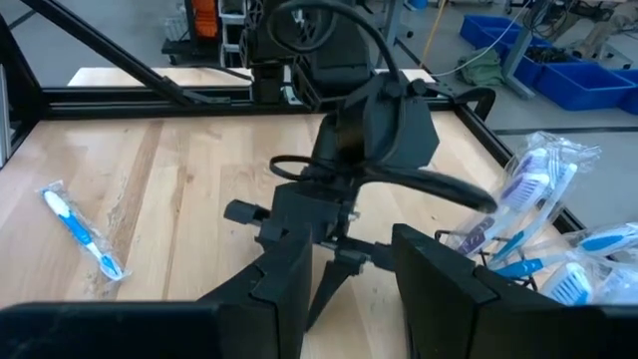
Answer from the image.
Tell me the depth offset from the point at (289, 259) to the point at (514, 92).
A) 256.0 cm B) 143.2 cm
A
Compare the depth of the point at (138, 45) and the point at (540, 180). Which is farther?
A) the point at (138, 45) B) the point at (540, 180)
A
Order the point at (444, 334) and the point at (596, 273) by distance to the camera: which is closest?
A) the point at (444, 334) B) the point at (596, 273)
A
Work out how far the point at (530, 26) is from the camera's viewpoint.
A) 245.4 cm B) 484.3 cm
A
